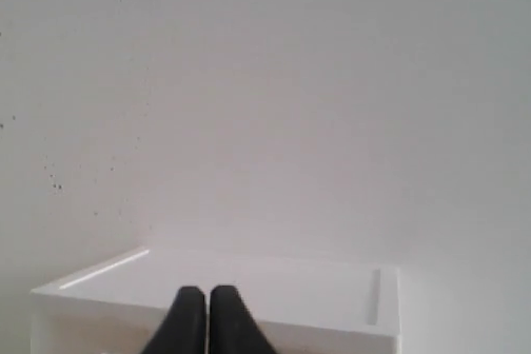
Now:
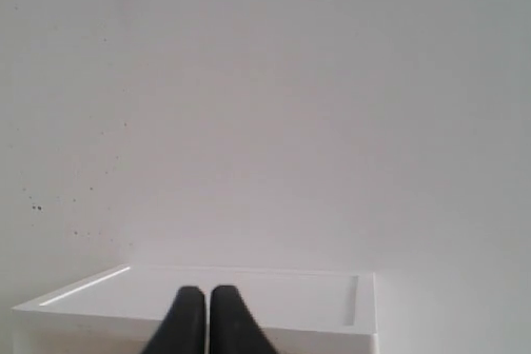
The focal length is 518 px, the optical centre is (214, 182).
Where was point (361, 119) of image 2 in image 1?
[390, 108]
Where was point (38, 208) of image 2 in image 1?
[58, 186]
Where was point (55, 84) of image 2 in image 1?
[76, 64]
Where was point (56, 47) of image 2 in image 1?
[78, 26]
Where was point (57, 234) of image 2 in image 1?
[76, 215]
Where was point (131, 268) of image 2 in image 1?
[148, 251]
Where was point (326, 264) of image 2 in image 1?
[346, 256]
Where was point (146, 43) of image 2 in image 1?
[170, 23]
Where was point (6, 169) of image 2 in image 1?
[27, 148]
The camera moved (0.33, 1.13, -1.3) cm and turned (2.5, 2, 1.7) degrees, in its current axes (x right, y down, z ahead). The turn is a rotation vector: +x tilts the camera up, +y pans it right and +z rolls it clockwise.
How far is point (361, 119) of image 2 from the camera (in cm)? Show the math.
Match in image 1: (390, 108)
Lens distortion: small
Without the rotation = (390, 108) rotated by (-2.5, -2, -1.7) degrees = (367, 127)
Shift in y = 127 - 119 = 8 px, too small to triangulate
Estimated depth: about 66.3 cm
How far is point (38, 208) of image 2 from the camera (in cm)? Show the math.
Match in image 1: (58, 186)
Lens distortion: small
Without the rotation = (58, 186) rotated by (-2.5, -2, -1.7) degrees = (38, 214)
Shift in y = 214 - 208 = 6 px, too small to triangulate
Estimated depth: about 82.0 cm
